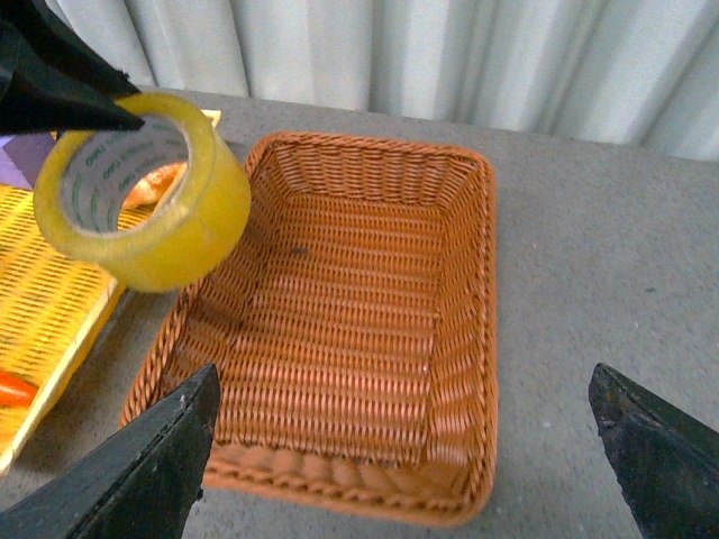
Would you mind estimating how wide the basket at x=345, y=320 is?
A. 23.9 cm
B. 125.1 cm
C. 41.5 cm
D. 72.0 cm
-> A. 23.9 cm
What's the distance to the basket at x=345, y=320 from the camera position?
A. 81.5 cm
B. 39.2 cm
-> B. 39.2 cm
